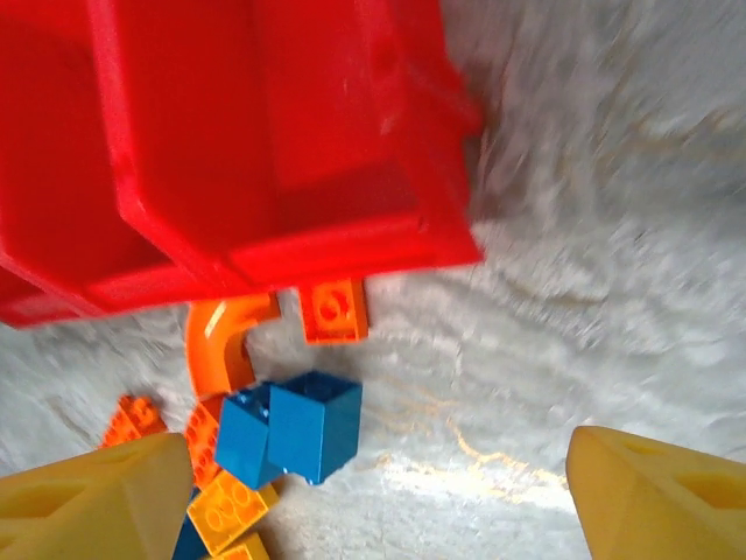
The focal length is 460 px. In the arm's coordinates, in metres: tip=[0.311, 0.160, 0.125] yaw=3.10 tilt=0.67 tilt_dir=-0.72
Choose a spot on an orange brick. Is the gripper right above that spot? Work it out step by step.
Orange brick: pixel (332, 306)
Spot straight below the gripper: (517, 356)
Gap right in the picture: about -0.083 m
Gap up in the picture: about 0.019 m
Picture right, in the arm's axes = (cos(yaw), sin(yaw)) = (cos(3.10), sin(3.10)) = (-0.999, 0.042)
Picture up, in the arm's axes = (-sin(yaw), cos(yaw)) = (-0.042, -0.999)
Move = gap right * picture right + gap up * picture up = -0.083 * (-0.999, 0.042) + 0.019 * (-0.042, -0.999) = (0.082, -0.022) m
Target = tip + move = (0.311, 0.160) + (0.082, -0.022) = (0.393, 0.138) m
Length of the move = sqrt(0.082^2 + (-0.022)^2) = 0.085 m
Lined up (within 0.02 m)? 0.085 >= 0.02, so no
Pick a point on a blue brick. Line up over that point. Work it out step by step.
Blue brick: pixel (315, 419)
Spot straight below the gripper: (517, 356)
Gap right in the picture: about -0.080 m
Gap up in the picture: about -0.029 m
Picture right, in the arm's axes = (cos(yaw), sin(yaw)) = (cos(3.10), sin(3.10)) = (-0.999, 0.042)
Picture up, in the arm's axes = (-sin(yaw), cos(yaw)) = (-0.042, -0.999)
Move = gap right * picture right + gap up * picture up = -0.080 * (-0.999, 0.042) + (-0.029) * (-0.042, -0.999) = (0.081, 0.026) m
Target = tip + move = (0.311, 0.160) + (0.081, 0.026) = (0.392, 0.186) m
Length of the move = sqrt(0.081^2 + 0.026^2) = 0.085 m
Lined up before moving (within 0.02 m)? 0.085 >= 0.02, so no
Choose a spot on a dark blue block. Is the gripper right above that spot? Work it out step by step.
Dark blue block: pixel (190, 537)
Spot straight below the gripper: (517, 356)
Gap right in the picture: about -0.200 m
Gap up in the picture: about -0.131 m
Picture right, in the arm's axes = (cos(yaw), sin(yaw)) = (cos(3.10), sin(3.10)) = (-0.999, 0.042)
Picture up, in the arm's axes = (-sin(yaw), cos(yaw)) = (-0.042, -0.999)
Move = gap right * picture right + gap up * picture up = -0.200 * (-0.999, 0.042) + (-0.131) * (-0.042, -0.999) = (0.205, 0.122) m
Target = tip + move = (0.311, 0.160) + (0.205, 0.122) = (0.516, 0.282) m
Length of the move = sqrt(0.205^2 + 0.122^2) = 0.239 m
Lined up (within 0.02 m)? 0.239 >= 0.02, so no
